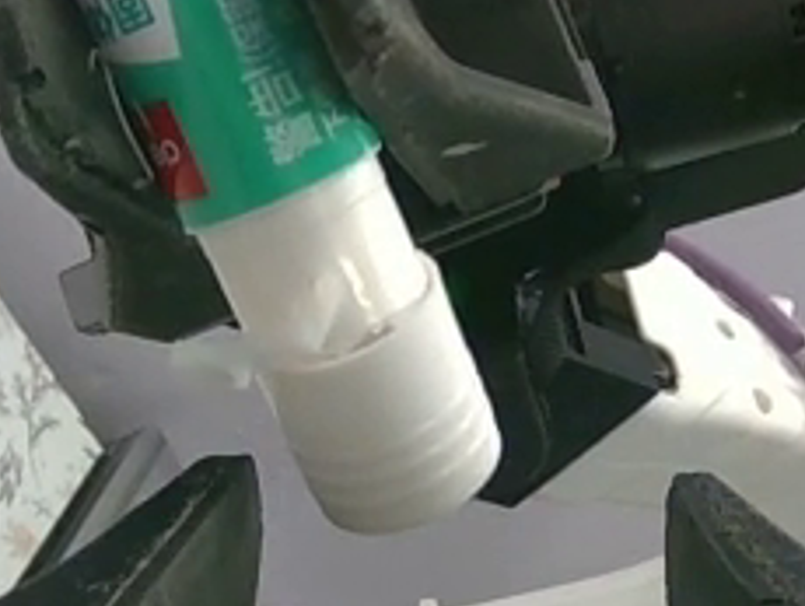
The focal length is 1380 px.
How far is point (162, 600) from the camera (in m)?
0.10
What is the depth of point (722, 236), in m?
0.73
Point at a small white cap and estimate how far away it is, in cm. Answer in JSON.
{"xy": [393, 425], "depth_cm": 12.3}
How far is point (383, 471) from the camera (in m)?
0.12
